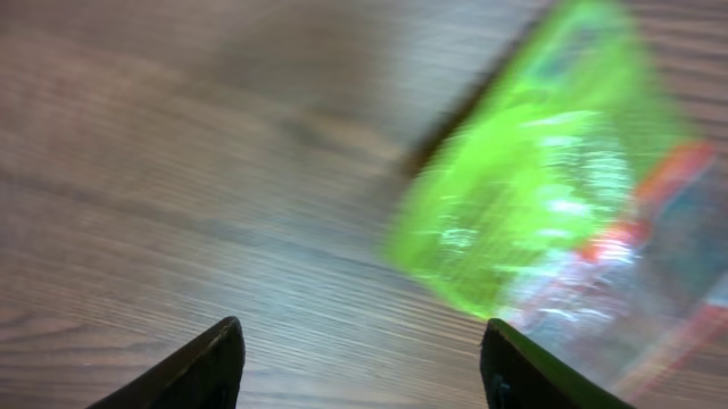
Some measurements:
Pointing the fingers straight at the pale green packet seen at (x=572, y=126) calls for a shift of 4 in to the right and 1 in up.
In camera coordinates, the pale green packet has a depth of 7 in.
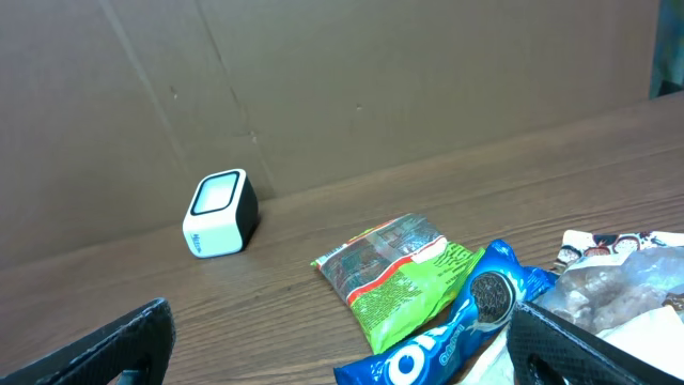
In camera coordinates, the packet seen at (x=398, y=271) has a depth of 13 in.
